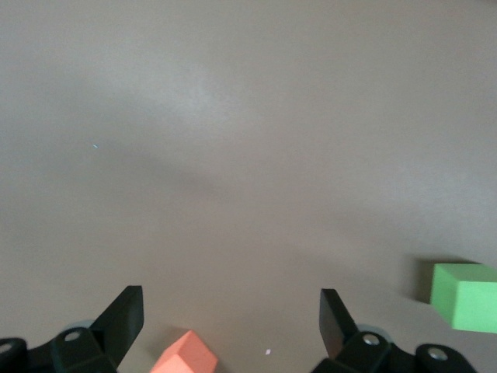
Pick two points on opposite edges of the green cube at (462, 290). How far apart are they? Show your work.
True size ~ 8.1 cm
Edges: (462, 263), (462, 330)
Size in pixels = 330 - 263 = 67 px
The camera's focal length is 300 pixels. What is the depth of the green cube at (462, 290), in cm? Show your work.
Depth = focal length * true size / size in pixels = 300 * 8.1 / 67 = 36.3 cm
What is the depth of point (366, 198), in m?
0.401
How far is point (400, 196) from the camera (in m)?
0.394
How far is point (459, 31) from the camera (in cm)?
36.6
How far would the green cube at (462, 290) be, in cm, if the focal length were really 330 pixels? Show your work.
Depth = focal length * true size / size in pixels = 330 * 8.1 / 67 = 39.9 cm
